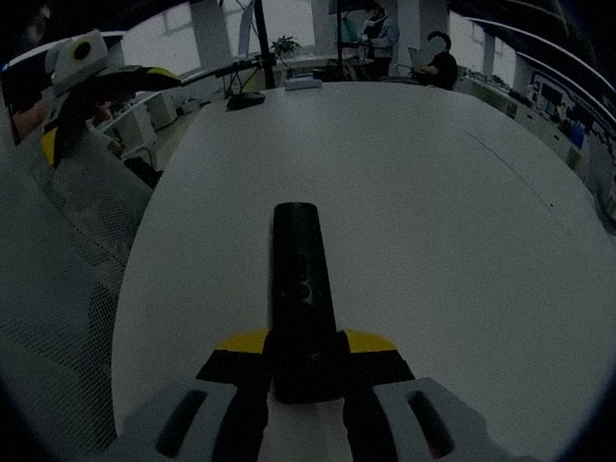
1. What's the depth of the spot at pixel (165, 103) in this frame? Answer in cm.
297.8 cm.
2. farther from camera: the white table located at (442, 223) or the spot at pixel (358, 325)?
The white table located at (442, 223).
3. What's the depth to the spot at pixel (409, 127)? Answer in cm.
32.9 cm.
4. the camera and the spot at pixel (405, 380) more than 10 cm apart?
Nope.
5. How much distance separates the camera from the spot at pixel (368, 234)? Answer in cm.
17.9 cm.
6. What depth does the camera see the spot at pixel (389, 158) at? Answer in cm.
25.8 cm.
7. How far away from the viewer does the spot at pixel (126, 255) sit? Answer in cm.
20.1 cm.
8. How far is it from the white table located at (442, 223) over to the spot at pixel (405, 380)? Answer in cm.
16.2 cm.
